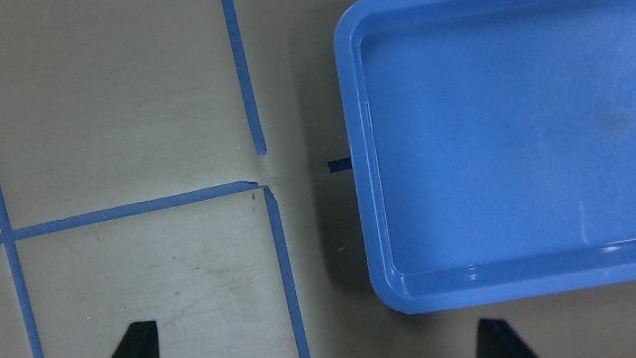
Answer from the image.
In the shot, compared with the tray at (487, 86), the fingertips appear lower.
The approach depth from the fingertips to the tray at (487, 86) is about 30.0 cm.
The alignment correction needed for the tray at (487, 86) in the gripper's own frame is 16.8 cm to the right and 7.1 cm up.
